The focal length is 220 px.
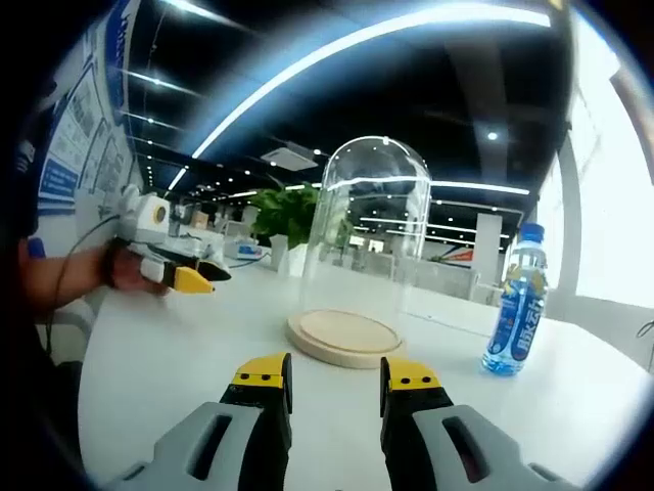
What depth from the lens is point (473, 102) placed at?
1783 mm

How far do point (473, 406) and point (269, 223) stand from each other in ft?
2.25

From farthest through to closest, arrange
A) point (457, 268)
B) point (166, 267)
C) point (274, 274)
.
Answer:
point (457, 268) > point (274, 274) > point (166, 267)

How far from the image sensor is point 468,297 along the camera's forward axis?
0.96m

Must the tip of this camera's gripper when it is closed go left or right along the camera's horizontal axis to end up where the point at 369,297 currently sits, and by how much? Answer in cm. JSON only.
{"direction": "right", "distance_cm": 3.2}

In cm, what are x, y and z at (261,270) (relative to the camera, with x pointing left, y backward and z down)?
(25.4, -70.7, 6.6)

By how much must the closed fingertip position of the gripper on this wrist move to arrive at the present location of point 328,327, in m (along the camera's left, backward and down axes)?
(0.021, -0.146, 0.046)

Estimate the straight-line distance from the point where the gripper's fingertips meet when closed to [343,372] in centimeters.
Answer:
9.4

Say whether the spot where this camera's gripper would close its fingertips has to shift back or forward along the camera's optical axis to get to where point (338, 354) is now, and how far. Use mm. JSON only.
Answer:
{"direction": "forward", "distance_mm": 82}

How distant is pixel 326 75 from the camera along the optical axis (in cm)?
199.7

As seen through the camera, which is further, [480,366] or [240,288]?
[240,288]

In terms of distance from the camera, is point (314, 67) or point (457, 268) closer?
point (457, 268)

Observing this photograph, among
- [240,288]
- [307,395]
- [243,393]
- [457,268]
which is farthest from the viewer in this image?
[457,268]

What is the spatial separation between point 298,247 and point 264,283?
9.16 inches

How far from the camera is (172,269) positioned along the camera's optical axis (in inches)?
6.96

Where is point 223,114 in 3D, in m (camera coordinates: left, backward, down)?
(1.871, -2.715, -2.288)

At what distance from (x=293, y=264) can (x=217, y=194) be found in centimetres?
505.1

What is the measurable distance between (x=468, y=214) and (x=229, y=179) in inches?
231.43

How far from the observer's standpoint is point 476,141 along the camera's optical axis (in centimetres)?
244.1

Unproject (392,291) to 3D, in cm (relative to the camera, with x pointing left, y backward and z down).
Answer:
(-7.2, -26.3, 5.0)

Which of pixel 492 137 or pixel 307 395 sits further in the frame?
pixel 492 137

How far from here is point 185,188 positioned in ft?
14.71

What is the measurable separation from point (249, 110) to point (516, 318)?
12.648ft

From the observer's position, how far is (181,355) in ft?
0.46

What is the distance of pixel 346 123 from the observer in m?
2.92

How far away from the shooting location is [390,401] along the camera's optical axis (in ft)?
0.21

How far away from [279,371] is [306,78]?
119.24 inches
